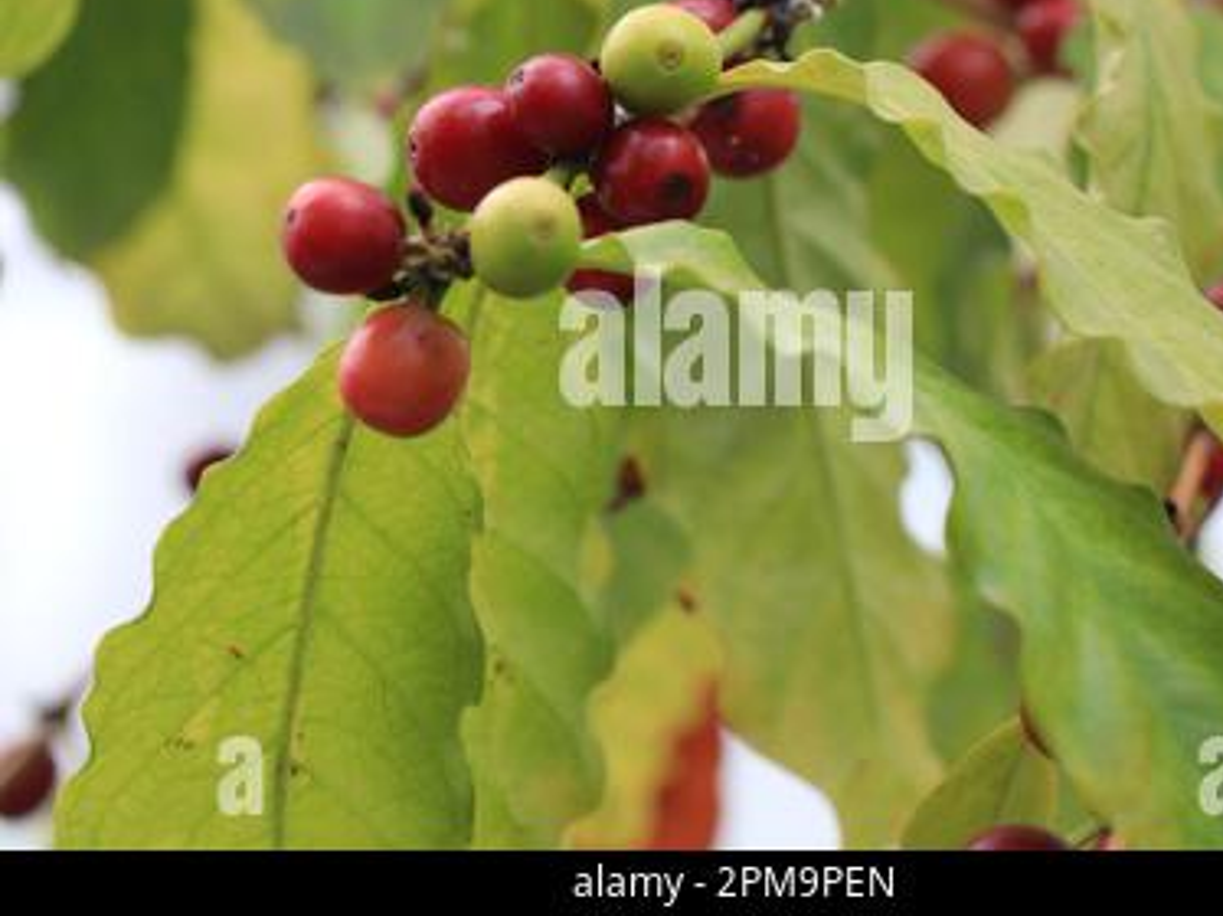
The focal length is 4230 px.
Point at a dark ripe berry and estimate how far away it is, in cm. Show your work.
Pixel: (469, 145)
Edges: (410, 158), (528, 139)
Span in the image = √((528 − 410)² + (158 − 139)²) = 120 px
True span ≈ 1.4 cm
Depth = focal length × true span / span in the image = 4230 × 1.4 / 120 = 49.4 cm
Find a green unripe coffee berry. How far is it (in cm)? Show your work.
Pixel: (662, 60)
Edges: (603, 60), (721, 57)
Span in the image = √((721 − 603)² + (60 − 57)²) = 118 px
True span ≈ 1.4 cm
Depth = focal length × true span / span in the image = 4230 × 1.4 / 118 = 50.2 cm
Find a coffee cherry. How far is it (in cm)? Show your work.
Pixel: (403, 371)
Edges: (361, 420), (446, 322)
Span in the image = √((446 − 361)² + (420 − 322)²) = 130 px
True span ≈ 1.5 cm
Depth = focal length × true span / span in the image = 4230 × 1.5 / 130 = 48.8 cm
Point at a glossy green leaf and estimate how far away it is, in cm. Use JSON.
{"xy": [1139, 309], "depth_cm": 47.0}
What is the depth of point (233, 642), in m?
0.515
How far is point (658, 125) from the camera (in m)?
0.493
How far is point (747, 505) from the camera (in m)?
0.637
